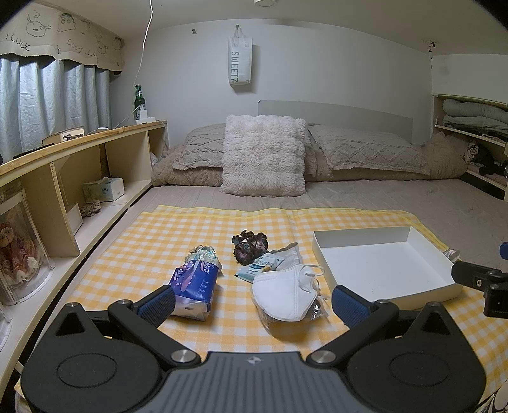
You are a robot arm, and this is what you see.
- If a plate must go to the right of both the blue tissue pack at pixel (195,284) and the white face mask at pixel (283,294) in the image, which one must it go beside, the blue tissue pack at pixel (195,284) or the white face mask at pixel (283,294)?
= the white face mask
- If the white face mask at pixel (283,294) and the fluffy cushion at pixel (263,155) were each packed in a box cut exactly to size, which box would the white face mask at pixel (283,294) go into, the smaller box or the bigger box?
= the smaller box
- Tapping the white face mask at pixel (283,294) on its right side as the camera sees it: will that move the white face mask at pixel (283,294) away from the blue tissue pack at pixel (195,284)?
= no
